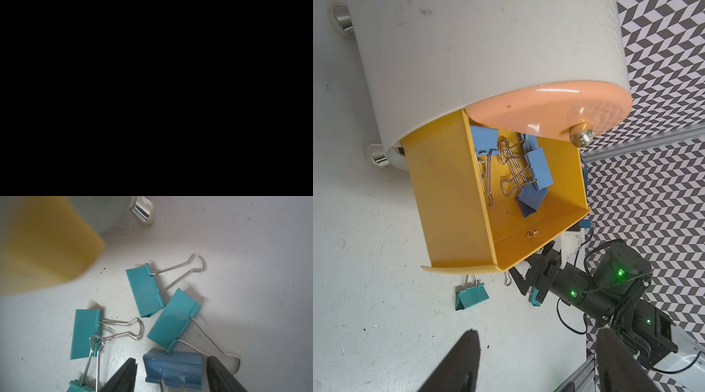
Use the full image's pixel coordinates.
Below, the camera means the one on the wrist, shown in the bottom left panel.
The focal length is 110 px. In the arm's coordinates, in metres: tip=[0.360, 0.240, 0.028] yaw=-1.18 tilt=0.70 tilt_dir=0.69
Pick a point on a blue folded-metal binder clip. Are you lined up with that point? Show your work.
Blue folded-metal binder clip: at (172, 367)
Going straight down, the gripper lands at: (169, 361)
Error right in the picture: about 0.005 m
Error up in the picture: about -0.002 m
Picture right, in the arm's axes = (cos(yaw), sin(yaw)) = (cos(-1.18), sin(-1.18)) = (0.381, -0.925)
Picture up, in the arm's axes = (-sin(yaw), cos(yaw)) = (0.925, 0.381)
Move = error right * picture right + error up * picture up = 0.005 * (0.381, -0.925) + (-0.002) * (0.925, 0.381) = (0.000, -0.005) m
New position = tip + move = (0.360, 0.240) + (0.000, -0.005) = (0.360, 0.235) m
Distance to move = sqrt(0.000^2 + (-0.005)^2) = 0.005 m
Lined up (within 0.02 m)? 0.005 < 0.02, so yes
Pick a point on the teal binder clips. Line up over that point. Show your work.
Teal binder clips: at (174, 321)
Going straight down, the gripper lands at: (169, 361)
Error right in the picture: about 0.006 m
Error up in the picture: about 0.031 m
Picture right, in the arm's axes = (cos(yaw), sin(yaw)) = (cos(-1.18), sin(-1.18)) = (0.381, -0.925)
Picture up, in the arm's axes = (-sin(yaw), cos(yaw)) = (0.925, 0.381)
Move = error right * picture right + error up * picture up = 0.006 * (0.381, -0.925) + 0.031 * (0.925, 0.381) = (0.031, 0.006) m
New position = tip + move = (0.360, 0.240) + (0.031, 0.006) = (0.391, 0.246) m
Distance to move = sqrt(0.031^2 + 0.006^2) = 0.032 m
Lined up already (within 0.02 m)? 0.032 >= 0.02, so no
